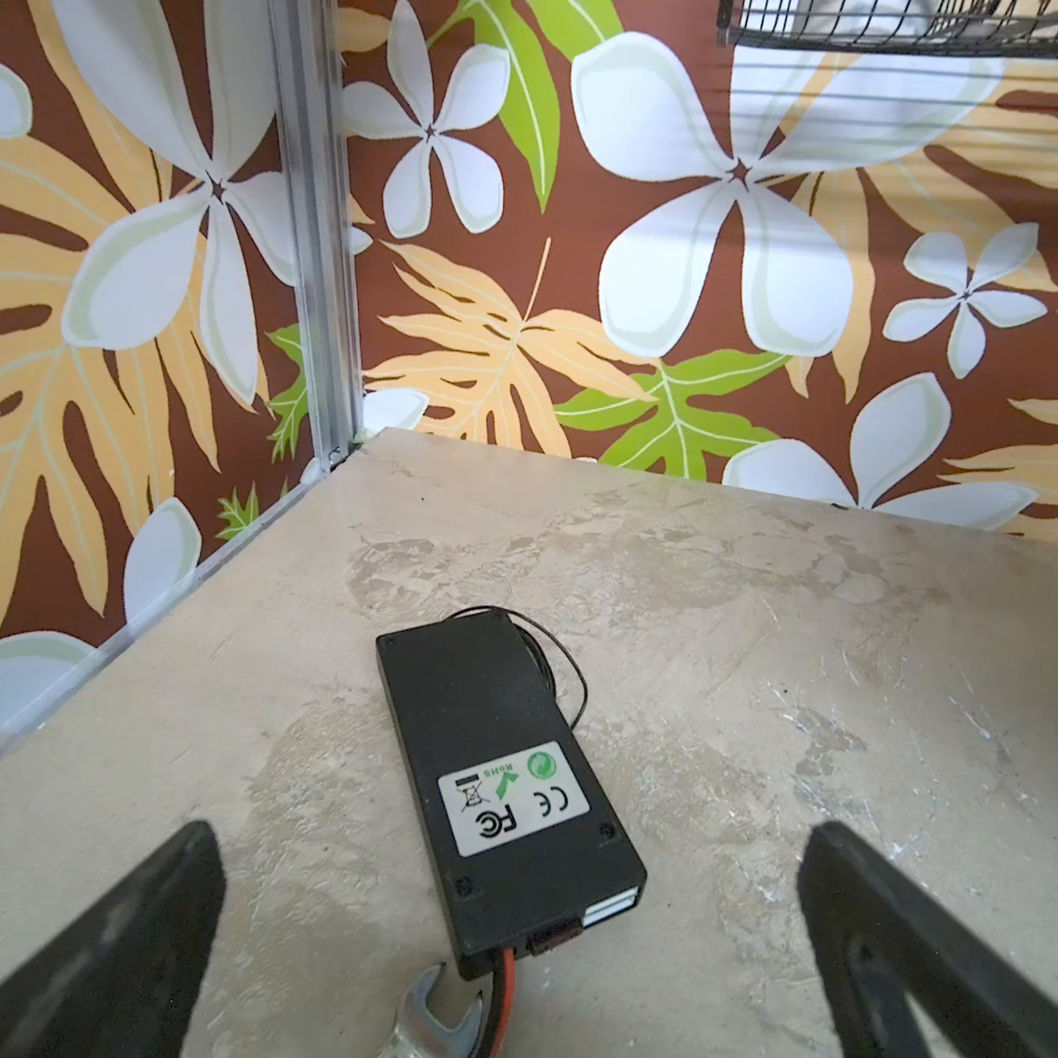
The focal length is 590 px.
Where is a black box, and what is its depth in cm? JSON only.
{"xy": [532, 853], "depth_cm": 20.4}
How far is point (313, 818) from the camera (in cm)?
23.6
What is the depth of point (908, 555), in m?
0.427
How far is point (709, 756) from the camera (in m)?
0.271
